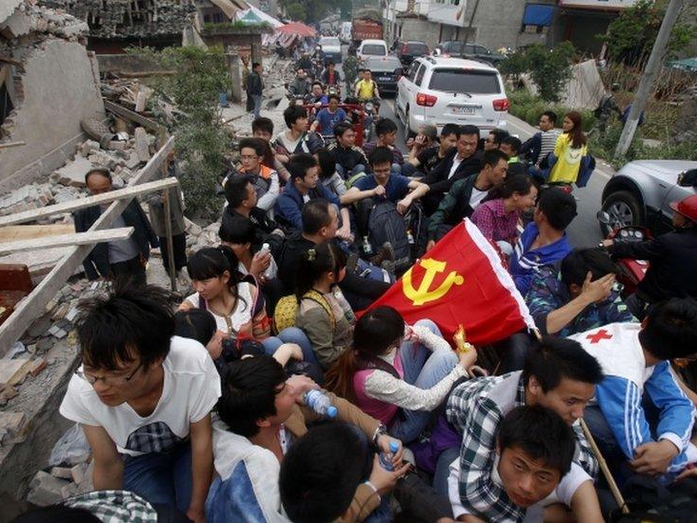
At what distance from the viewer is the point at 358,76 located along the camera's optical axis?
15.6m

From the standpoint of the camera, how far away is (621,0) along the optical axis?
2320 cm

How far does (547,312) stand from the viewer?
3.05m

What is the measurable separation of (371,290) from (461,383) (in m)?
1.21

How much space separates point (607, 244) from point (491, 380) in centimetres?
241

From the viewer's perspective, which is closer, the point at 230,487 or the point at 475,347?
the point at 230,487

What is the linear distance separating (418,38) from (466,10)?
9223 mm

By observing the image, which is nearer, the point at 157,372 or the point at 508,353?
the point at 157,372

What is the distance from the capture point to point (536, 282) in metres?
3.35

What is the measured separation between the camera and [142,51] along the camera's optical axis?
34.5ft

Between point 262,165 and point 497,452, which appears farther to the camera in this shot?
point 262,165

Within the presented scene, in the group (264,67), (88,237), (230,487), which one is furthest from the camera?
(264,67)

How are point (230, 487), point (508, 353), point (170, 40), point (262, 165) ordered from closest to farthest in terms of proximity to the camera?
point (230, 487) < point (508, 353) < point (262, 165) < point (170, 40)

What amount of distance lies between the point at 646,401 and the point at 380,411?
57.9 inches

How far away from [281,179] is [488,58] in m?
19.9

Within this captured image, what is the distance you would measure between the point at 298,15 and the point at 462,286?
64274 mm

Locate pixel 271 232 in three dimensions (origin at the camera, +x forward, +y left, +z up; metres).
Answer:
(3.98, 0.71, 0.26)

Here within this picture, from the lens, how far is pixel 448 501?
7.05 ft

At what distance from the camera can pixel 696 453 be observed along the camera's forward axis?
217cm

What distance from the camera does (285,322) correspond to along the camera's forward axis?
2860mm

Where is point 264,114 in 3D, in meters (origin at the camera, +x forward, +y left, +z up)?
(14.52, 2.85, 4.93)

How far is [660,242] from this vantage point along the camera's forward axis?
351 centimetres

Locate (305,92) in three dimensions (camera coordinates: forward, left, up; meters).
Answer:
(13.91, 1.40, 5.41)
